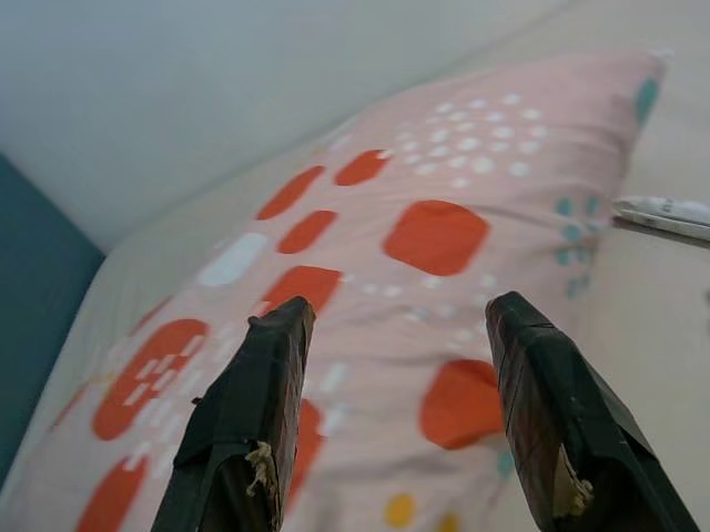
- Checking: how far is the spot at pixel (312,285) from my camera right now? Give it in inches. Roughly is fine. Just the number.
= 11
- does the spot at pixel (118,109) sit closer to the lens than the spot at pixel (493,165) does
Return a boolean.
= False
- How much further from the camera does the spot at pixel (162,123) appear to be than the spot at pixel (244,463)? Give it in inches. Roughly is fine. Just the number.
= 31
- Compute the norm of the vector from the spot at pixel (493,165) to the spot at pixel (118,109). Give it in inches. Roughly is fine. Just the number.
= 31
- How far back from the lens is the spot at pixel (490,17)? Give it in inches. Roughly is fine. Just the number.
= 34
- depth from camera for the spot at pixel (641,197)
Give it in inches. Roughly is fine. Just the number.
= 17
- How long would a straight line from the spot at pixel (641,197) to the spot at pixel (244,463) be? Give it in inches. Roughly is fine. Just the number.
= 18
